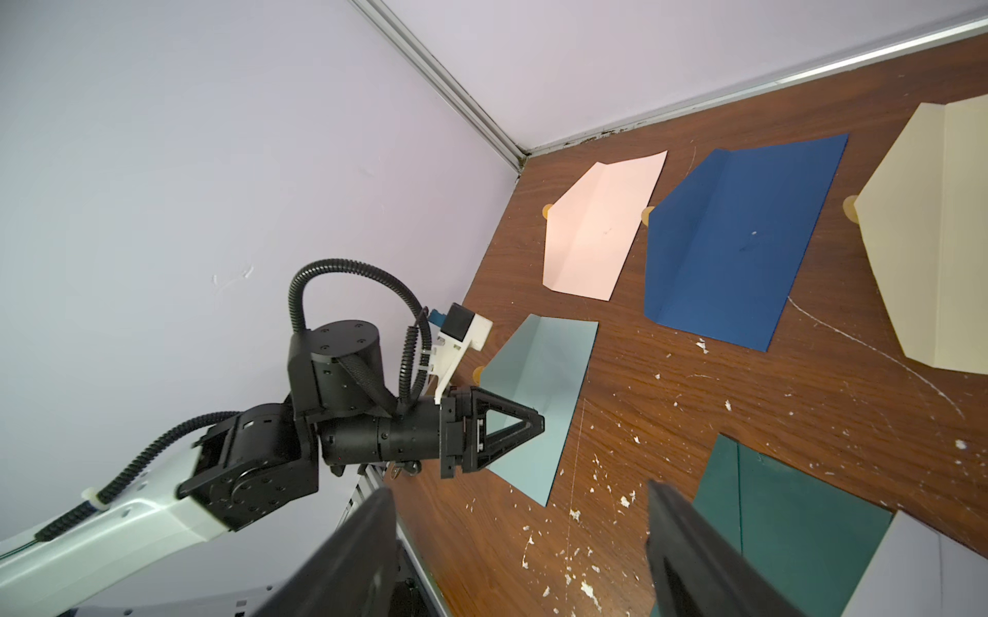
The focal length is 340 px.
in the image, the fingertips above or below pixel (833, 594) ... above
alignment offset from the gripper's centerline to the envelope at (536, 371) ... 4.1 centimetres right, 22.5 centimetres down
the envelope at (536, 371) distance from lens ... 52.2 centimetres
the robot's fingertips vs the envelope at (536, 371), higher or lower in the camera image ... lower
